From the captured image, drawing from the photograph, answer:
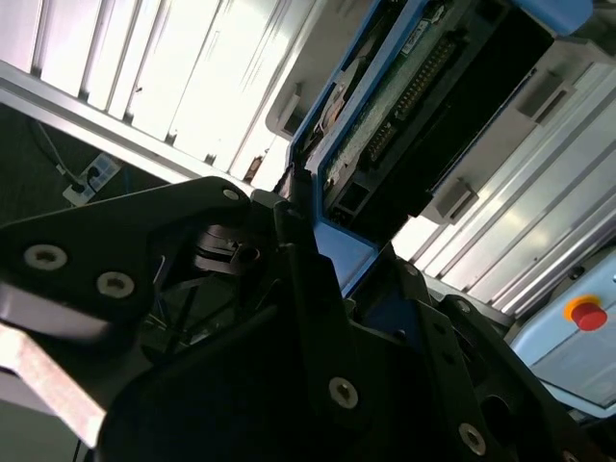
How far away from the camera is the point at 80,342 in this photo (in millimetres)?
64

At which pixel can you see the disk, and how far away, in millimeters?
(414,96), 108 millimeters

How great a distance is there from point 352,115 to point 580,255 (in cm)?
40.1

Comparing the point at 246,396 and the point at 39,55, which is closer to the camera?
the point at 246,396

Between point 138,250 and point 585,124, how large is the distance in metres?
0.398

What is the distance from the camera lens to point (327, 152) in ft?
0.488

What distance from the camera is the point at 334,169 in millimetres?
140

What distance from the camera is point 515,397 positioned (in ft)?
0.315

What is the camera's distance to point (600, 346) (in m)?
0.436

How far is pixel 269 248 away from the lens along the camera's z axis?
0.112m

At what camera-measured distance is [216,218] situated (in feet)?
0.334

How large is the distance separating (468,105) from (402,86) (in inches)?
0.75

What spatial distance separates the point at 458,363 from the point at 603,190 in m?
0.390

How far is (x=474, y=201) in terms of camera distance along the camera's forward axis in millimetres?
348

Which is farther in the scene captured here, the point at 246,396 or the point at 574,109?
the point at 574,109

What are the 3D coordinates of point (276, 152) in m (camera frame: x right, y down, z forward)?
(-0.028, -0.071, 0.357)

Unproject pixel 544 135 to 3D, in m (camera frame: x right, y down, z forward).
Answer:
(0.217, -0.085, 0.344)

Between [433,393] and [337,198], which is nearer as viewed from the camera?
[433,393]

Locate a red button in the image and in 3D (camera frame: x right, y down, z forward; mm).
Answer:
(587,312), at (284, 85, 380)
